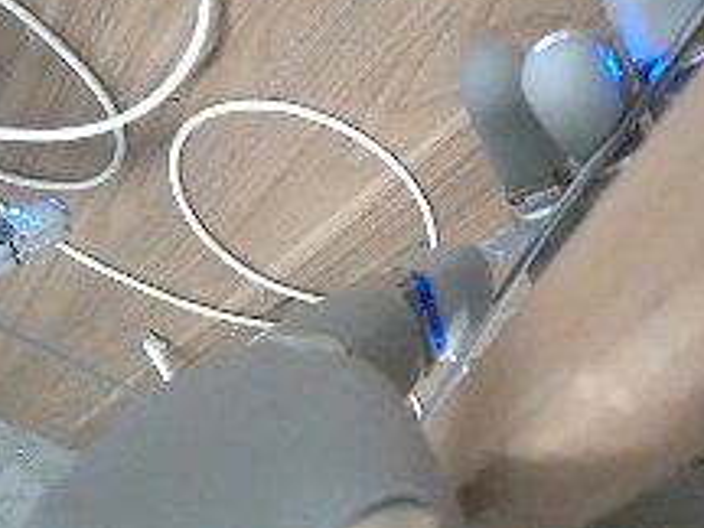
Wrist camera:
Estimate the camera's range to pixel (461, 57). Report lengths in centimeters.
34.8
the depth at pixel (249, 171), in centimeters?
46.7
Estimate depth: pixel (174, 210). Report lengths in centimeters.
52.4
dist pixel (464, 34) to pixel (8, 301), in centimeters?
50.3
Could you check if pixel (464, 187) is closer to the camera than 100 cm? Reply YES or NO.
YES
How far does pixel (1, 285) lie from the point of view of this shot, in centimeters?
68.0
